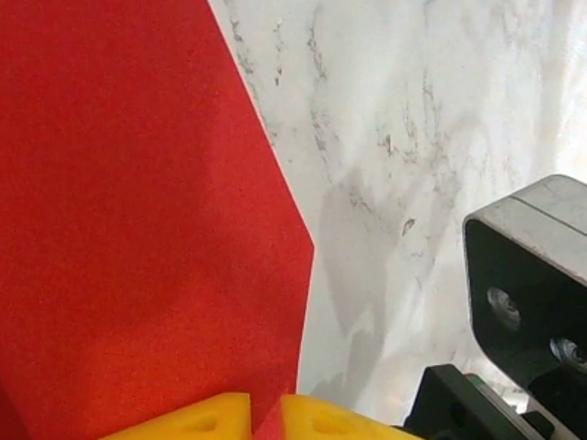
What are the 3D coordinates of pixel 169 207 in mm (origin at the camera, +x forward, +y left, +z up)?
(80, 17, 2)

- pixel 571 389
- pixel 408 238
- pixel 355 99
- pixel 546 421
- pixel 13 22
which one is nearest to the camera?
pixel 13 22

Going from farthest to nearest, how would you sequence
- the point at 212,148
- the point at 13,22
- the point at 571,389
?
the point at 571,389 → the point at 212,148 → the point at 13,22

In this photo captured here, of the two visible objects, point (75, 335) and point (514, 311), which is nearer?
point (75, 335)

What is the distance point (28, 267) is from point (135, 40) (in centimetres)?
3.2

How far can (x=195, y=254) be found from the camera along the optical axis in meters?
0.083

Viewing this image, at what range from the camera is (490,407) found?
0.499 ft

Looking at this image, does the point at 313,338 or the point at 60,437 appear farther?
the point at 313,338

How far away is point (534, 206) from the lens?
4.65 inches

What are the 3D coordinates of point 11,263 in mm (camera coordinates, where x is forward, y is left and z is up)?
(65, 33, -5)

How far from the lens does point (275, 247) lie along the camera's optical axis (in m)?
0.097

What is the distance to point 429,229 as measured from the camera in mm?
263

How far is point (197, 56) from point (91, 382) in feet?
0.156

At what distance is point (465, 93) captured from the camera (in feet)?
0.996

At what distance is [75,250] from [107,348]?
14 mm

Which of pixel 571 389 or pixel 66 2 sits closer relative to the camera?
pixel 66 2

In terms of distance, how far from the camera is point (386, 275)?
0.217 meters

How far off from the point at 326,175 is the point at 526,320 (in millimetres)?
67

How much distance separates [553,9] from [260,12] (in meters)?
0.587

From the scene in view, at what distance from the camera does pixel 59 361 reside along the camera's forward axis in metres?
0.071

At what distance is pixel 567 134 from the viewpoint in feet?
2.122

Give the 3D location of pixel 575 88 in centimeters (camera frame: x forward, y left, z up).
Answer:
(64.5, -30.6, 14.2)
